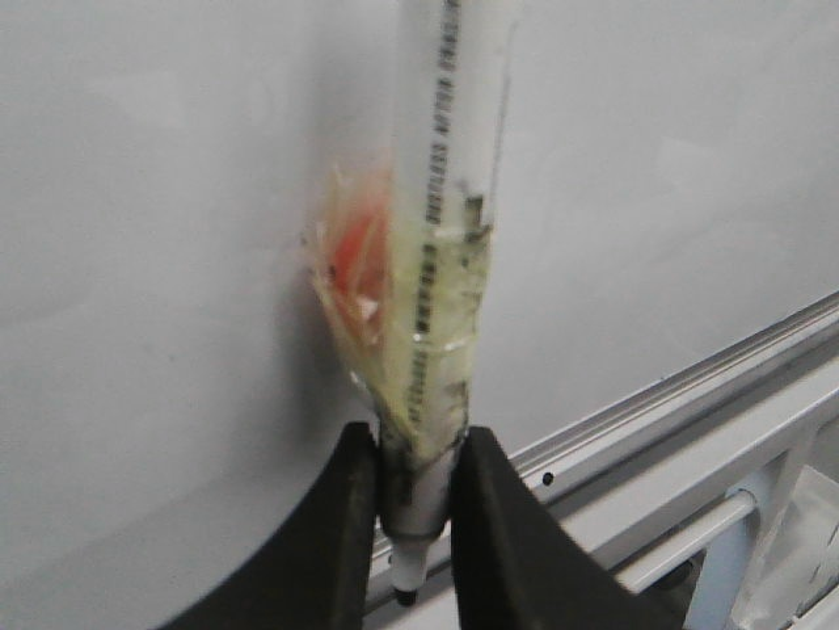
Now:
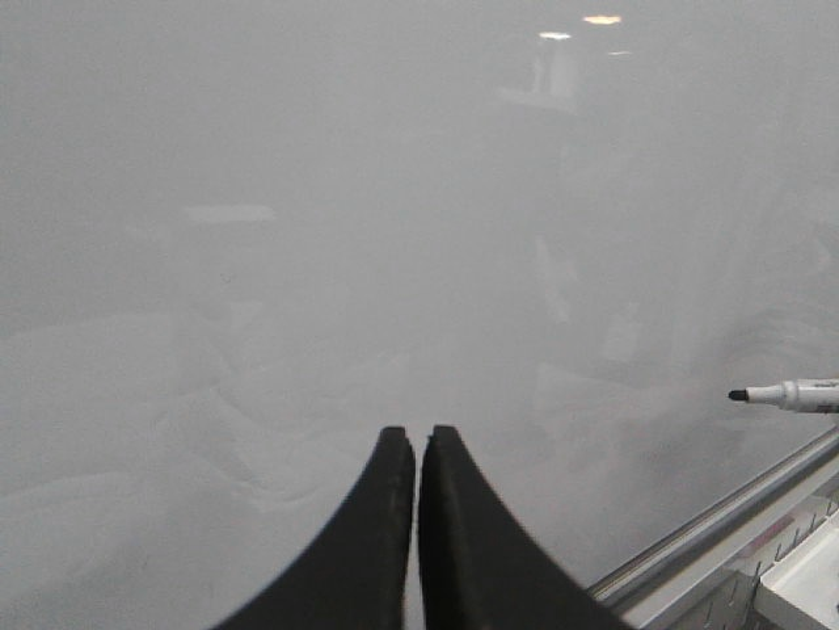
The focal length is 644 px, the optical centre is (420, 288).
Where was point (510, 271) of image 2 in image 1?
out of view
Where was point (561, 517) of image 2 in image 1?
[743, 195]
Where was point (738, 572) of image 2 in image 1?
out of view
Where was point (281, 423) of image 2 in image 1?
out of view
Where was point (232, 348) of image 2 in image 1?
out of view
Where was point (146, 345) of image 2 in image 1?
out of view
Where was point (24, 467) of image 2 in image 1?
out of view
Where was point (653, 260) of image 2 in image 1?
out of view
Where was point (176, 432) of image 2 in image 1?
out of view
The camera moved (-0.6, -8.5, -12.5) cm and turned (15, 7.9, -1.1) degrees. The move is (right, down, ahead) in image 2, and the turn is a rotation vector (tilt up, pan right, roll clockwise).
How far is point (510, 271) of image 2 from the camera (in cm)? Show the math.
In image 1: out of view, so can't triangulate
Depth by eye ≈ 23.9 cm
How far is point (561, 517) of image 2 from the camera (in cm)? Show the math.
In image 1: (743, 195)
Lens distortion: small
Without the rotation = (743, 195) rotated by (-15, -7.9, 1.1) degrees = (638, 370)
Disparity in y = 370 - 517 = -147 px
Pixels from centre = 370 - 288 = 82 px
Depth = (focal length × move down - pixels from centre × move ahead) / disparity = (644 × (-8.5) - 82 × (-12.5)) / (-147) = (-5474 - (-1025)) / (-147) = -4449 / (-147) = 30.3 cm
